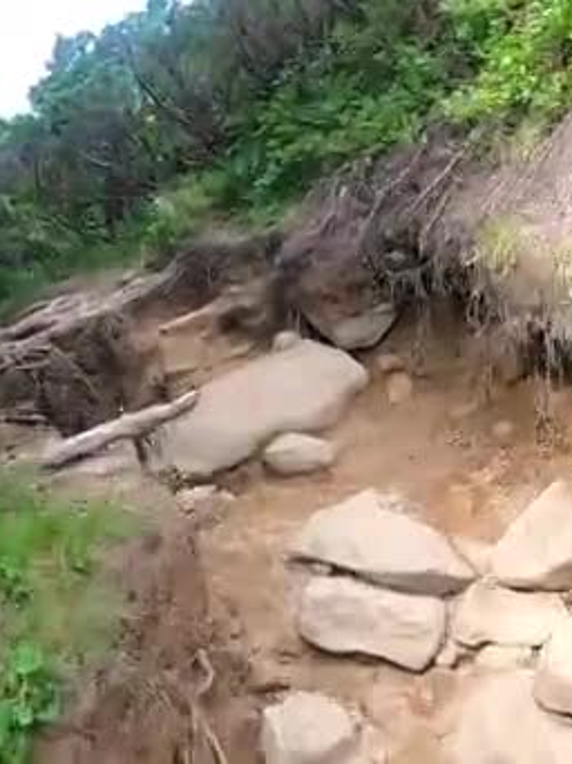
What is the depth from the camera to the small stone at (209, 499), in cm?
465.2
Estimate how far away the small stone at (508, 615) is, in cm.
389.3
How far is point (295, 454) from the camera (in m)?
4.773
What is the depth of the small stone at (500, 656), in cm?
382.6
